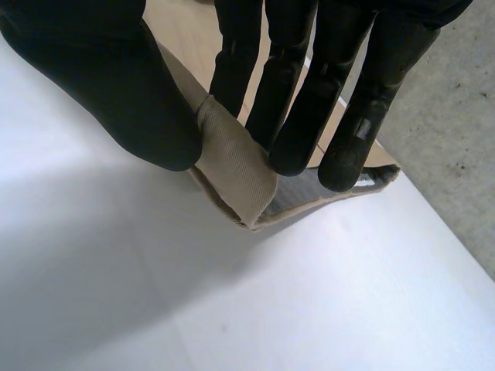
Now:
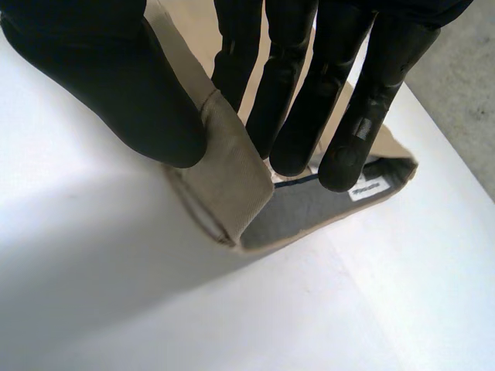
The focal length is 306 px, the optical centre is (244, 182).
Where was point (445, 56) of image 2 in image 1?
[413, 102]
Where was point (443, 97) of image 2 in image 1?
[415, 148]
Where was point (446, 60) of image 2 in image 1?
[414, 107]
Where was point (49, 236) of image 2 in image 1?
out of view
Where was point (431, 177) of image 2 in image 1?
[420, 258]
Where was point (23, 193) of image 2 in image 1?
out of view
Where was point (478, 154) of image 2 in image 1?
[462, 216]
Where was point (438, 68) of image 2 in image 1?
[406, 116]
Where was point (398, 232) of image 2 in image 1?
out of view
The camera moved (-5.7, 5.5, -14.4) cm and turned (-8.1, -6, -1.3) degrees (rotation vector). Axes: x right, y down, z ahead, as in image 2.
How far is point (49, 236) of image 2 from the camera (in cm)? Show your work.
In image 1: out of view, so can't triangulate
Estimated depth ≈ 16.0 cm
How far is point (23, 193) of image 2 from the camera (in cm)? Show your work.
In image 1: out of view, so can't triangulate
Estimated depth ≈ 16.4 cm
